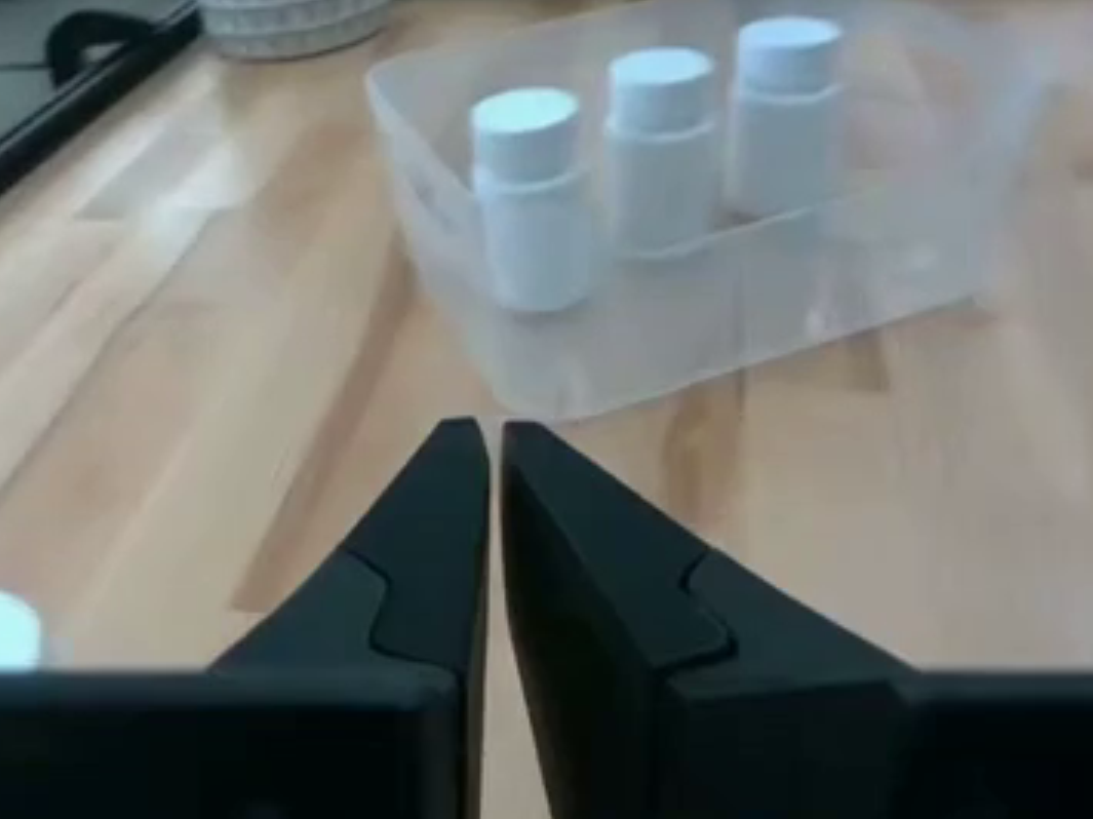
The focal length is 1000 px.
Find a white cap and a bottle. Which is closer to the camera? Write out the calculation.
White cap: pixel (786, 47), depth ~ 36.0 cm
Bottle: pixel (528, 177), depth ~ 30.4 cm
Compare the depths: 30.4 < 36.0
Answer: bottle
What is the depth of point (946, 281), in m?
0.32
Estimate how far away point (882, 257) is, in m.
0.31
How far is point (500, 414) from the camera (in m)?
0.32
